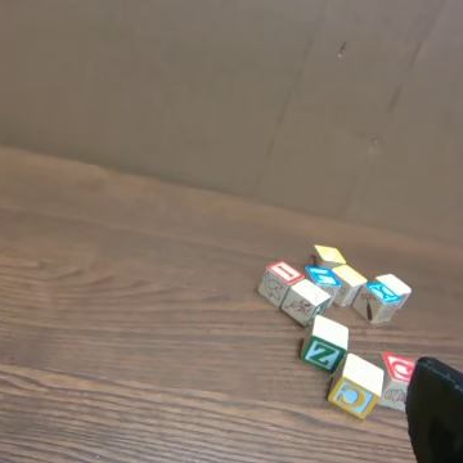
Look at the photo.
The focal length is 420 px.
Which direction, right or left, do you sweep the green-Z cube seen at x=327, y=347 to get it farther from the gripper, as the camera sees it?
right
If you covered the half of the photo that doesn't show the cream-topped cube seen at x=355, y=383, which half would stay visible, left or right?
right
